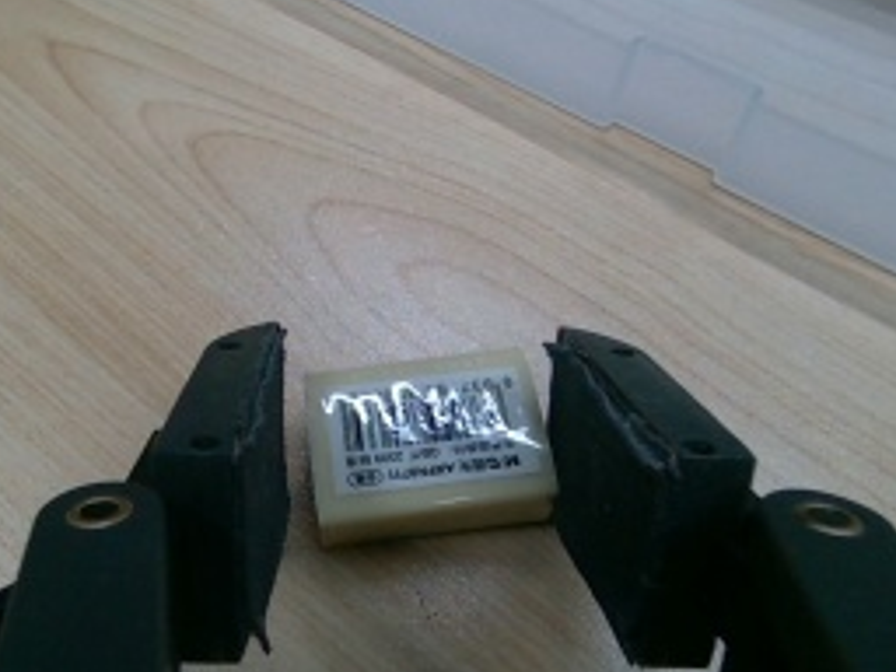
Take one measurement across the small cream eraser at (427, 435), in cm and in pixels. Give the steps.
Real span ≈ 2.5 cm
Endpoints: (419, 360), (439, 530)
Span in the image = √((439 - 419)² + (530 - 360)²) = 171 px
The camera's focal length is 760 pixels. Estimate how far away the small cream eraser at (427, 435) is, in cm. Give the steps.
Depth = focal length × real span / span in the image = 760 × 2.5 / 171 = 11.1 cm
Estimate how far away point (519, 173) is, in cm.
14.2
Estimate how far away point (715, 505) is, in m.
0.070
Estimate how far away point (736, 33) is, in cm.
16.0
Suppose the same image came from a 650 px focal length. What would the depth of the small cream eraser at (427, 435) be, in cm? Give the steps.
Depth = focal length × real span / span in the image = 650 × 2.5 / 171 = 9.5 cm
